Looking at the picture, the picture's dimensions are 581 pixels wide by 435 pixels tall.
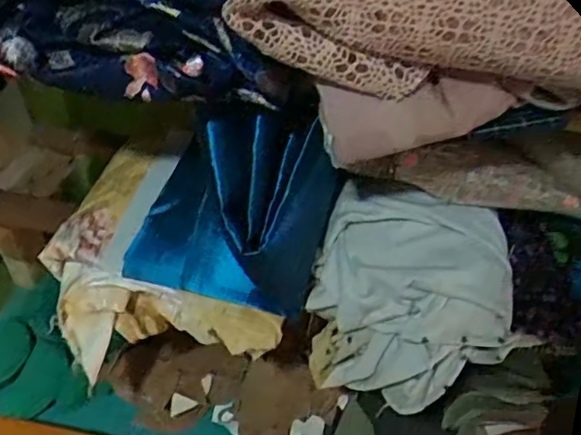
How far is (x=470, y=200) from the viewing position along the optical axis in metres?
0.57

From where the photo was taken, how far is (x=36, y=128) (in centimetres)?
81.8

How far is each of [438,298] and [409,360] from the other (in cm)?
7.2

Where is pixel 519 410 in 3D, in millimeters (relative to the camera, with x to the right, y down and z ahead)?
(280, 236, 746)

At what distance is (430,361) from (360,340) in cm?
6.6

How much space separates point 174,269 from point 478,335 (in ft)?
0.93

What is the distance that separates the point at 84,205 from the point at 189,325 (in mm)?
170

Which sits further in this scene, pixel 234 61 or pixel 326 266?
pixel 326 266

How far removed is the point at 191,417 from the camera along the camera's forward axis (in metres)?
0.77

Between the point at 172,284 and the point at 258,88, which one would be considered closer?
the point at 258,88

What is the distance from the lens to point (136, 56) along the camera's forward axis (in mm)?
450

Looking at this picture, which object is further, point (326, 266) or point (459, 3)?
point (326, 266)

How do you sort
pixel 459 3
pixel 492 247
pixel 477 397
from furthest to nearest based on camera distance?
1. pixel 477 397
2. pixel 492 247
3. pixel 459 3

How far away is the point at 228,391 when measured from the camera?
80.8 cm

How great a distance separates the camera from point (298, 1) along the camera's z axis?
0.37 m

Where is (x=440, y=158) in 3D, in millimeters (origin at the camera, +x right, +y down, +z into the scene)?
(133, -52, 540)

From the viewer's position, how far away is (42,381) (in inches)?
32.18

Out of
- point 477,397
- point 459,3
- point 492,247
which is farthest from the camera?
point 477,397

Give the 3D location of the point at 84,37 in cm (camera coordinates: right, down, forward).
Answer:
(-14.6, -12.7, 43.1)

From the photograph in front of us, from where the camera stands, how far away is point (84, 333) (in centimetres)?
61.6

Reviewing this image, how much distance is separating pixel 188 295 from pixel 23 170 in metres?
0.37

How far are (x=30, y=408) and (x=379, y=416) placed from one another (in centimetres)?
45.7

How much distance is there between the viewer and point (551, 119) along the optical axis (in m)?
0.45
